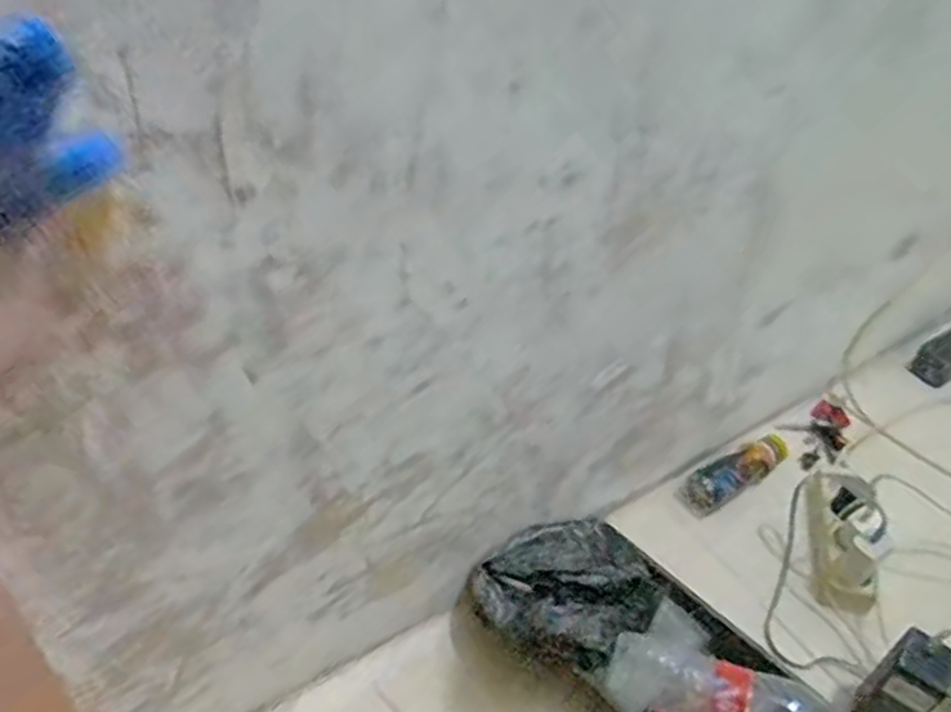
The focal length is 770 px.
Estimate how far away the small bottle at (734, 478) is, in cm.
98.4
